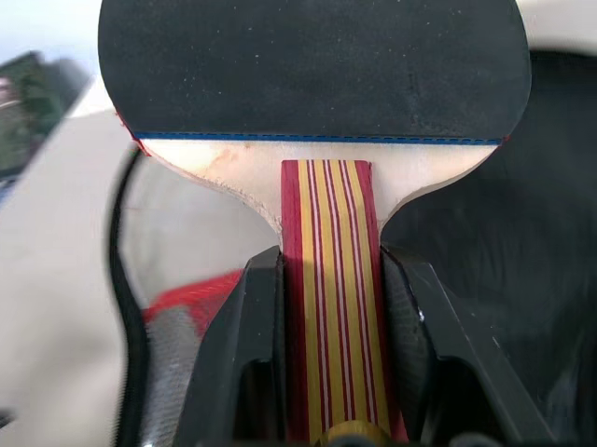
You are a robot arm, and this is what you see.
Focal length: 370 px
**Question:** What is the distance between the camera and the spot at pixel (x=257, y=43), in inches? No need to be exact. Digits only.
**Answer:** 4

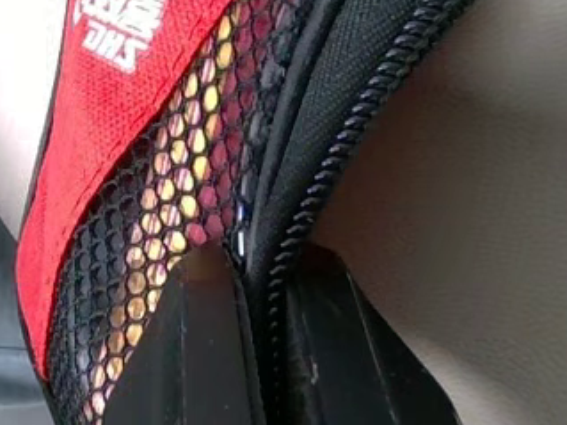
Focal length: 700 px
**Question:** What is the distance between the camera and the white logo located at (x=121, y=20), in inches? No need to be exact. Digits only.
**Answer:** 5

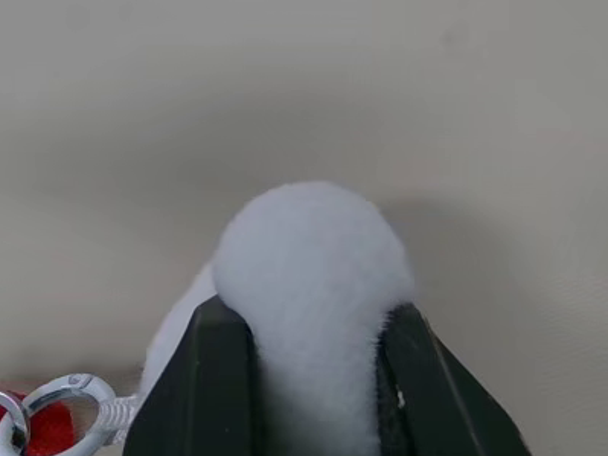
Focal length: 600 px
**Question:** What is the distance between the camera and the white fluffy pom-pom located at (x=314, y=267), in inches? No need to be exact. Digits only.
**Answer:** 3

